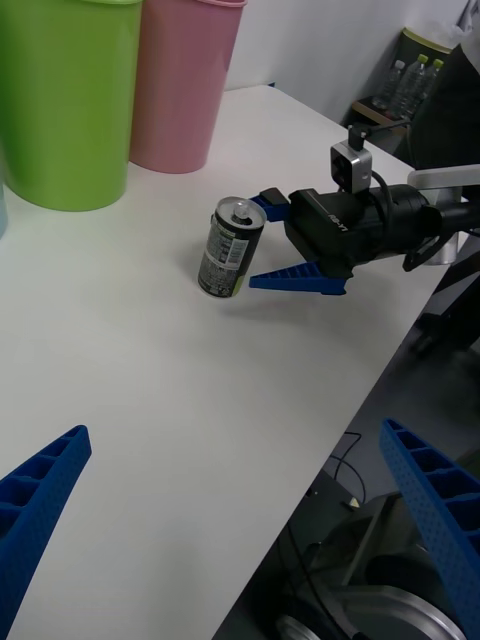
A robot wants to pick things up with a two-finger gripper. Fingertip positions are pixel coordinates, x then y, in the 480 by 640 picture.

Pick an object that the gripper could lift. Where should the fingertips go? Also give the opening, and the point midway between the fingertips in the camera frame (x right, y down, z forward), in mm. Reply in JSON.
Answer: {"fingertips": [[200, 224], [267, 247]], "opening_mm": 74, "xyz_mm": [-4, -91, 416]}

